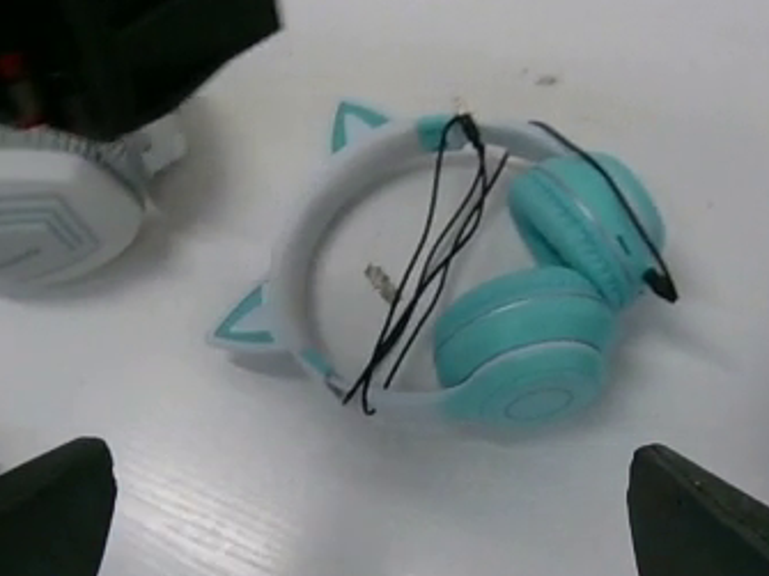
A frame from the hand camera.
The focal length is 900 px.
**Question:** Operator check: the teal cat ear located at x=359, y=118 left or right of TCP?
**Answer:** Left

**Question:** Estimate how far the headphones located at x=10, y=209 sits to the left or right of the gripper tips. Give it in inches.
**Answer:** 8.0 inches to the left

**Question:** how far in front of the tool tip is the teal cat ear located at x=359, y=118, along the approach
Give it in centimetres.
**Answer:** 37.0 centimetres

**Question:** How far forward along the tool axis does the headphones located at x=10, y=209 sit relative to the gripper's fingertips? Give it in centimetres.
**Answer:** 27.8 centimetres

